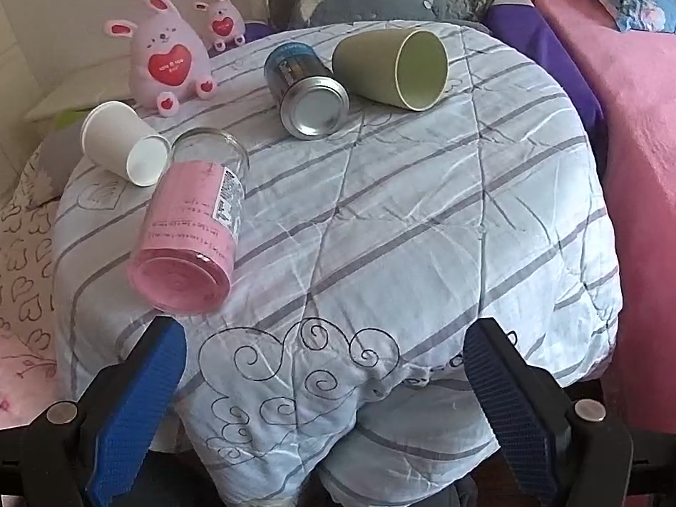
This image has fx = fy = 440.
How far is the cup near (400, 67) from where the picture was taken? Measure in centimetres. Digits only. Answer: 39.0
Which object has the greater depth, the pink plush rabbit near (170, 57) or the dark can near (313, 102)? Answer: pink plush rabbit
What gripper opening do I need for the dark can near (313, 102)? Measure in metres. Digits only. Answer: 0.056
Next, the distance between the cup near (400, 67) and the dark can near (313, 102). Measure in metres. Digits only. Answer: 0.088
